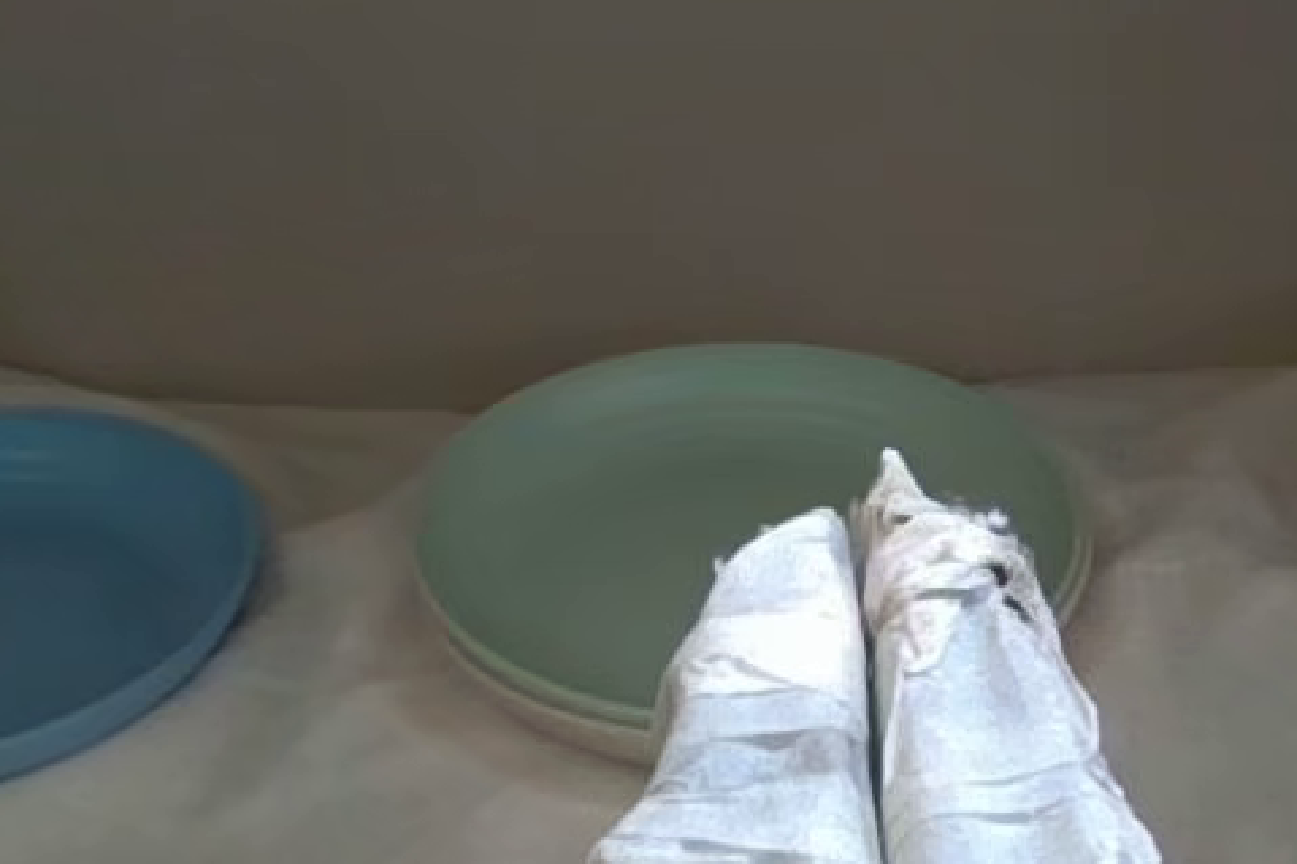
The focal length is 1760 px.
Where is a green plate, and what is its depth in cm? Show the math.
Location: (618, 475)
Endpoints: (428, 596), (1026, 431)
Span in the image = sqrt((1026 - 428)^2 + (596 - 431)^2) = 620 px
Physical span: about 18.8 cm
Depth = focal length * physical span / span in the image = 1760 * 18.8 / 620 = 53.4 cm
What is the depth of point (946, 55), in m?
0.638
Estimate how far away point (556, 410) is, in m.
0.559
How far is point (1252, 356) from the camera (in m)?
0.701
